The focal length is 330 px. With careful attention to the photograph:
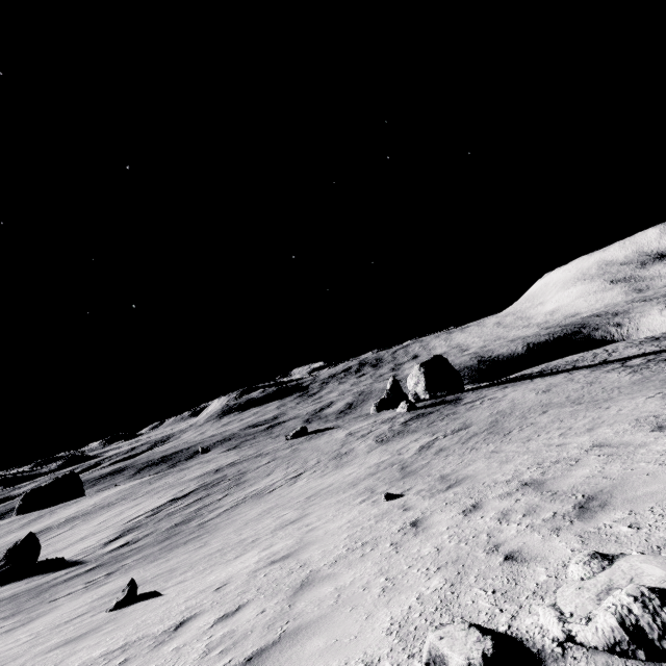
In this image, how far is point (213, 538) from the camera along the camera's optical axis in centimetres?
1322

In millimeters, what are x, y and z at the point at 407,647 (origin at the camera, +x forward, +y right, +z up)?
(2582, 577, -2441)

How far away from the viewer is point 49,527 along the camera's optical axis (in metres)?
38.2

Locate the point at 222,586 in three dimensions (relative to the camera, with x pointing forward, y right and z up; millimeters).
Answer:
(6695, -2228, -5095)

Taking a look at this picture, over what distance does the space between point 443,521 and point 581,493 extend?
6.73 feet

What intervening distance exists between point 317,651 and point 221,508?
19366 mm

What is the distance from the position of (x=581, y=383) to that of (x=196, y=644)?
2300 centimetres

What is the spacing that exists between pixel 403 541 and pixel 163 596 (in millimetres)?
6036

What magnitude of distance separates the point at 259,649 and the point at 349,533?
3.95m

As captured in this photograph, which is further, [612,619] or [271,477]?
[271,477]

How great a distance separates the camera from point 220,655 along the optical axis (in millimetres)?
3740

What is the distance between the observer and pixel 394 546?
204 inches

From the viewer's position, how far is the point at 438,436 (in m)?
18.2

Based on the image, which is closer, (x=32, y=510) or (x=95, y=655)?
(x=95, y=655)

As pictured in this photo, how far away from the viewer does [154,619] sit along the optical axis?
607 cm

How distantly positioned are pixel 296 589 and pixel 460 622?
3.39 m

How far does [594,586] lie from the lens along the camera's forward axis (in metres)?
2.18

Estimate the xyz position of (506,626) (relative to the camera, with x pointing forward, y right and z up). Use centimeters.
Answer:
(239, 124, -211)

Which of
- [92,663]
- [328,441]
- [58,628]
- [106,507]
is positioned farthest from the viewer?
[106,507]

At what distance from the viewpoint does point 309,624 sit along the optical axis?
3643 mm

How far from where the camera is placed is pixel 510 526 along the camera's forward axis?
434cm

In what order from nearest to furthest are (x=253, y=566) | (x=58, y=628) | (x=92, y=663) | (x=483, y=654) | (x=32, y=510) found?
(x=483, y=654)
(x=92, y=663)
(x=253, y=566)
(x=58, y=628)
(x=32, y=510)

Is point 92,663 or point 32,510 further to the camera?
point 32,510
